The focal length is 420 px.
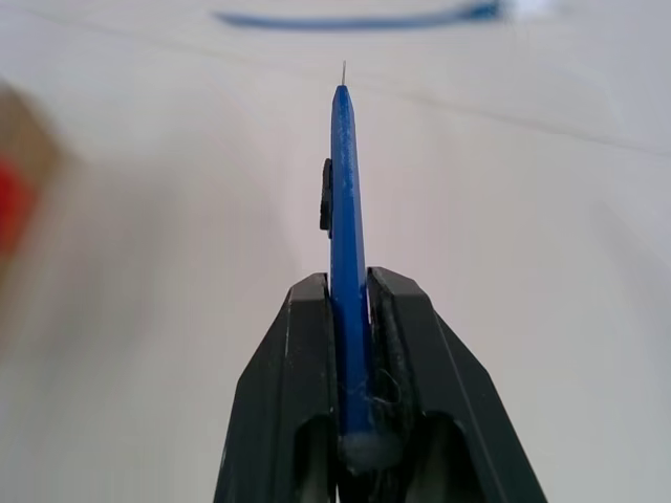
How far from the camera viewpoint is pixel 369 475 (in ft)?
0.20

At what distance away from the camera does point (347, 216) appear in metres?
0.10

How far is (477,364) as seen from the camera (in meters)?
0.07

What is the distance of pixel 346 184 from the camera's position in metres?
0.10

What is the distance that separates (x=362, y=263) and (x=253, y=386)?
3.6cm

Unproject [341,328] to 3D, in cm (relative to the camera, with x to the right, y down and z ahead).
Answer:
(0.2, 1.4, 7.5)

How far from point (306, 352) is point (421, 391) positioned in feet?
0.06

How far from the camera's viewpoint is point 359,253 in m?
0.09

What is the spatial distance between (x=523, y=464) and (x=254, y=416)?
0.122 ft

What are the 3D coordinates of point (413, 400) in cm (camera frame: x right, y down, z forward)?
(1.2, 2.1, 5.9)

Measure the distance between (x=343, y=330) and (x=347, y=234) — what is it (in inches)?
1.01

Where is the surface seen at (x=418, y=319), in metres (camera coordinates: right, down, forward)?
(0.015, 0.012, 0.071)

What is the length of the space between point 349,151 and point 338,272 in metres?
0.04

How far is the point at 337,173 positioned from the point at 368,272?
0.101ft

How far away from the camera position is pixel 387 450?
0.06m

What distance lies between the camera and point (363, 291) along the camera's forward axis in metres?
0.08

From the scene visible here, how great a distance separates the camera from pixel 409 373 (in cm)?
6.2

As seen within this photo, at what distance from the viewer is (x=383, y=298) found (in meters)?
0.08
